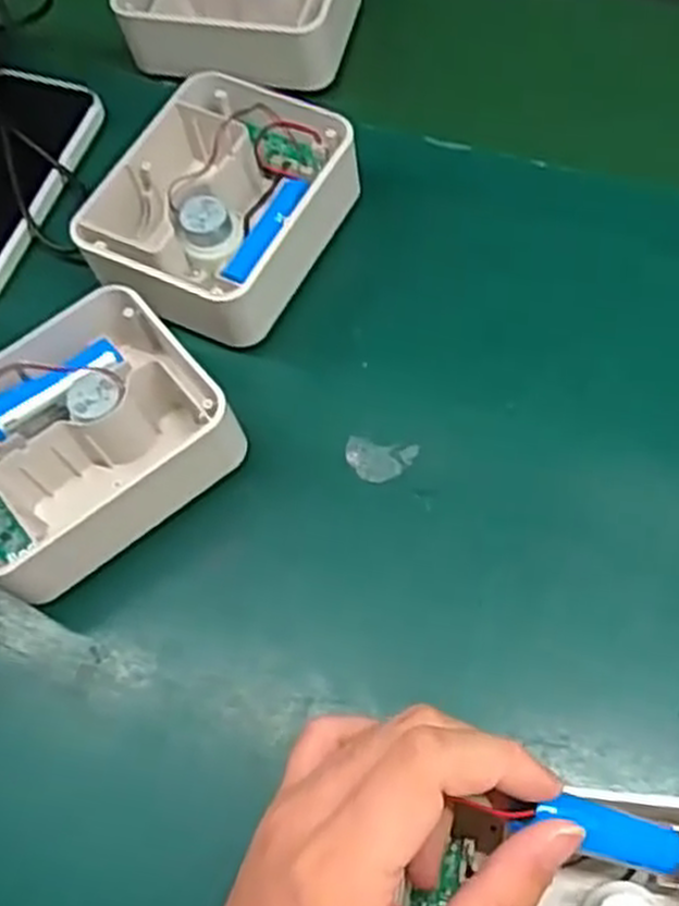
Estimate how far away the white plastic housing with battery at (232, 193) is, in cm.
44.1
